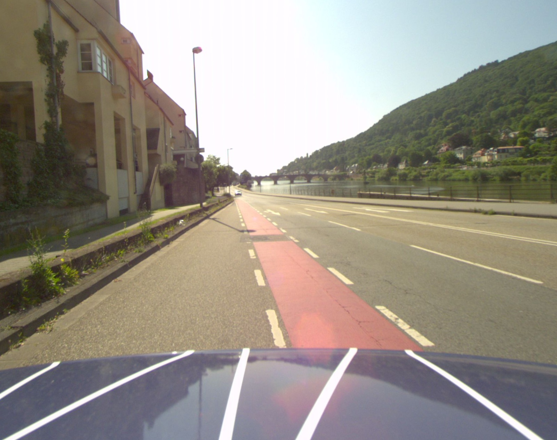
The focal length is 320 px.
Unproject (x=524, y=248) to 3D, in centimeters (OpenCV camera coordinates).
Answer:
(586, 64, 842)

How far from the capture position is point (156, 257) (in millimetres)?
7947

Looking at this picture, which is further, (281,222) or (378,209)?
(378,209)

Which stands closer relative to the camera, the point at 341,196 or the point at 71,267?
the point at 71,267

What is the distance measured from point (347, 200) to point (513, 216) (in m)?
17.2

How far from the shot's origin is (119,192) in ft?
54.0

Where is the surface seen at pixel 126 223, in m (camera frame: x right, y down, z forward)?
(-6.92, 0.18, 13.76)

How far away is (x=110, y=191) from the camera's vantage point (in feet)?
49.3

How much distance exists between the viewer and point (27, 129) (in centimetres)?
1401

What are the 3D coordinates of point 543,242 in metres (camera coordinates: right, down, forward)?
(6.80, 0.53, 9.10)

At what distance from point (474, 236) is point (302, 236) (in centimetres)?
509

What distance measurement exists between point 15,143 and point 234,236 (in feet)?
24.2

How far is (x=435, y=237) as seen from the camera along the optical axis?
33.8 ft

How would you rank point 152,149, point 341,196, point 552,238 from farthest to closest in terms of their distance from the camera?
point 341,196 → point 152,149 → point 552,238

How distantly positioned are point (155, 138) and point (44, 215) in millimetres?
21046

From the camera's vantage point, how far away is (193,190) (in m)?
33.8

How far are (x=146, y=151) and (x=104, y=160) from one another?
370 inches

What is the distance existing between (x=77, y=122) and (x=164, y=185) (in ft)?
27.0

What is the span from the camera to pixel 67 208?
1038 centimetres

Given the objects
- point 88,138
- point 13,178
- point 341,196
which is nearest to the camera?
point 13,178

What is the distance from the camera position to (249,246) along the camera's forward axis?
9.24 metres

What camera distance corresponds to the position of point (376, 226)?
13025 mm

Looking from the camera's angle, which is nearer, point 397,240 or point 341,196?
point 397,240
